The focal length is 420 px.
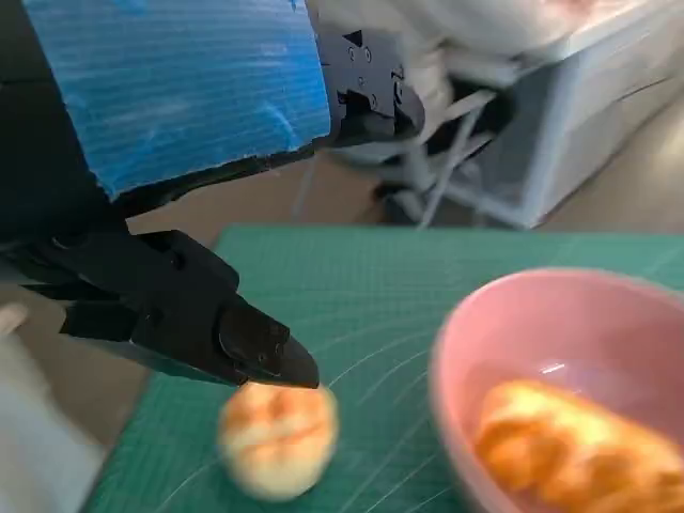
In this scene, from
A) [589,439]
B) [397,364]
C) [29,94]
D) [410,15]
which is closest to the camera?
[29,94]

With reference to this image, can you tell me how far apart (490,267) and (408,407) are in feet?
0.61

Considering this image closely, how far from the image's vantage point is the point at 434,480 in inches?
10.37

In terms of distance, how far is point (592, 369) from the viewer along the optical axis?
0.988 ft

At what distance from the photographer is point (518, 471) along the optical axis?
0.782 ft

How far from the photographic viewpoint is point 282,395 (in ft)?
0.88

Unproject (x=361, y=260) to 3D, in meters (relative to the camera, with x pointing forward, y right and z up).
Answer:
(0.434, 0.022, -0.001)

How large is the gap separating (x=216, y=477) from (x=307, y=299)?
0.549ft

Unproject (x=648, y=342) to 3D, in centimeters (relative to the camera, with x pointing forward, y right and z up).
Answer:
(28.1, 20.8, -5.6)

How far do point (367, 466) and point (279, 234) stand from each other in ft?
0.89

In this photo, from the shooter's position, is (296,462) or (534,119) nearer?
(296,462)

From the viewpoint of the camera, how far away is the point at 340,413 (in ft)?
0.99

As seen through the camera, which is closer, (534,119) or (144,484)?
(144,484)

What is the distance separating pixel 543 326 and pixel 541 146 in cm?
122.1

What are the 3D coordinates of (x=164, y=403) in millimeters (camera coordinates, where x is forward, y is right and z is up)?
(308, -131, -107)

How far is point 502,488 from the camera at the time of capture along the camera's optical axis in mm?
241

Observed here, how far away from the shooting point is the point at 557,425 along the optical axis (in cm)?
24.0

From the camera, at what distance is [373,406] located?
0.998ft

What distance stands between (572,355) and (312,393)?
0.19m

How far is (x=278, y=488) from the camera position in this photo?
0.24 m

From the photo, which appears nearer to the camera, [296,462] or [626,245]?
[296,462]

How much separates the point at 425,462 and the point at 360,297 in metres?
0.16

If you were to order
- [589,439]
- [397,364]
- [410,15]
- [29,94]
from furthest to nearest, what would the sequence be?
[410,15]
[397,364]
[589,439]
[29,94]
